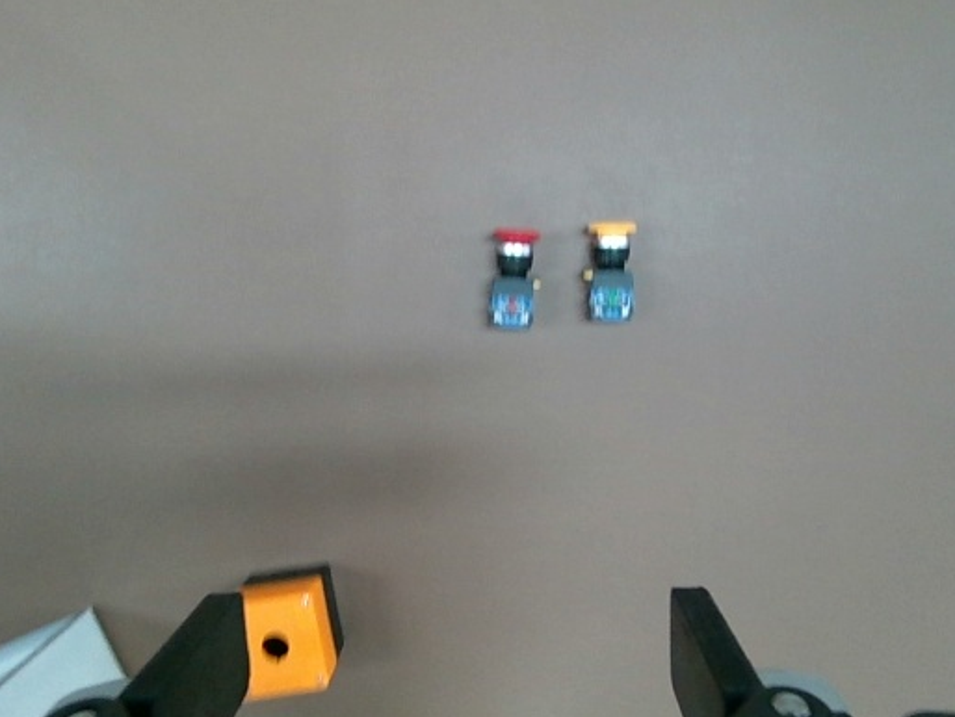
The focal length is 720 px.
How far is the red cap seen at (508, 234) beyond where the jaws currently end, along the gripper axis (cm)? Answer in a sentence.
The axial distance from the jaws to the red cap seen at (508, 234) is 41.7cm.

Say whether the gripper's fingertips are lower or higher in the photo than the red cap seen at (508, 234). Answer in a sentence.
The gripper's fingertips are lower in the photo.

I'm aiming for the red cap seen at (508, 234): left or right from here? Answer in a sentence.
In this image, the red cap seen at (508, 234) sits on the gripper's right.

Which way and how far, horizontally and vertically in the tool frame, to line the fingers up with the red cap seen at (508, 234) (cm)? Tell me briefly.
It's 1.7cm right and 9.6cm up.

